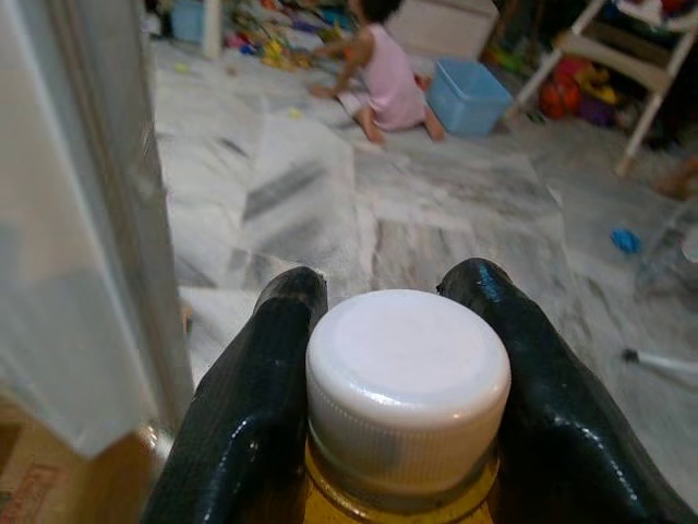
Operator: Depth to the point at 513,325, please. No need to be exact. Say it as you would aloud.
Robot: seven centimetres
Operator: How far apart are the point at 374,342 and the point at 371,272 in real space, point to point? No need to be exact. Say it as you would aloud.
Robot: one hundred nine centimetres
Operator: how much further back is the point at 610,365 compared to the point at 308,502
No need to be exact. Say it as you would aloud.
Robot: one hundred six centimetres
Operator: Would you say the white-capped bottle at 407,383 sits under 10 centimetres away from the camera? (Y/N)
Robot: Y
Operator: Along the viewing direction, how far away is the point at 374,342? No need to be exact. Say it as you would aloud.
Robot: six centimetres
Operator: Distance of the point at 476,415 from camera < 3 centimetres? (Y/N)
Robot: N
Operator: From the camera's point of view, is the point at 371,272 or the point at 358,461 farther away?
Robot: the point at 371,272
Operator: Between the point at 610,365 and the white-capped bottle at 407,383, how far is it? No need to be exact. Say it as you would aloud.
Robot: one hundred twenty-eight centimetres
